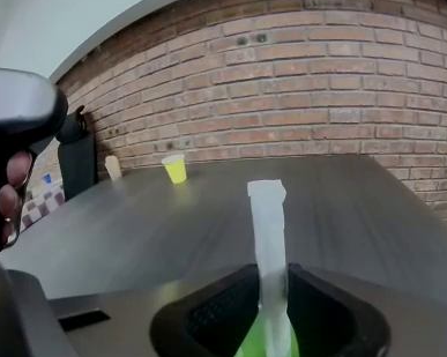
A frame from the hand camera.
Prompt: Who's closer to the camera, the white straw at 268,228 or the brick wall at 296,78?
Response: The white straw

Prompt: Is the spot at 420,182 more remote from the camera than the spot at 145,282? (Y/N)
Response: Y

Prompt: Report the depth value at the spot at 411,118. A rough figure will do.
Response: Approximately 38 centimeters

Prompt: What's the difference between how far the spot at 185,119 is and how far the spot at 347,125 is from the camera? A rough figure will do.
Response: Approximately 23 centimeters

